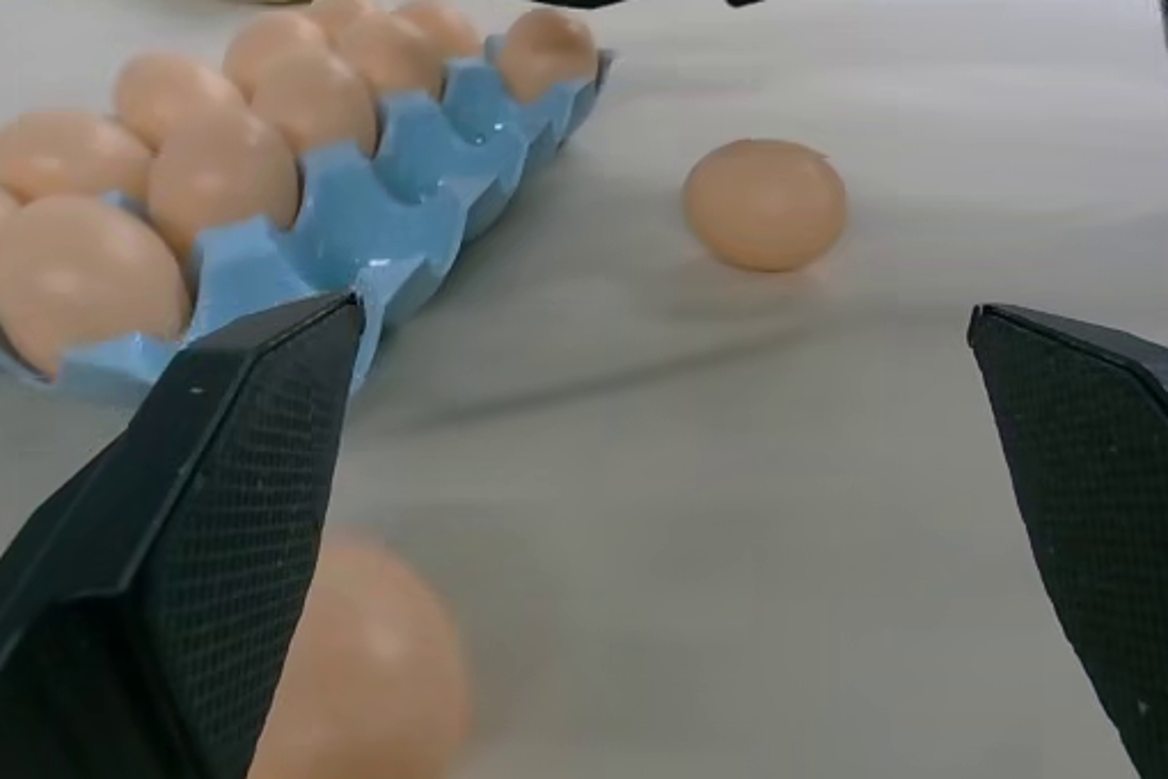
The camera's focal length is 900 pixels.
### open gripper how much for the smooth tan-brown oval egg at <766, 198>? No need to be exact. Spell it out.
Forty-eight millimetres.

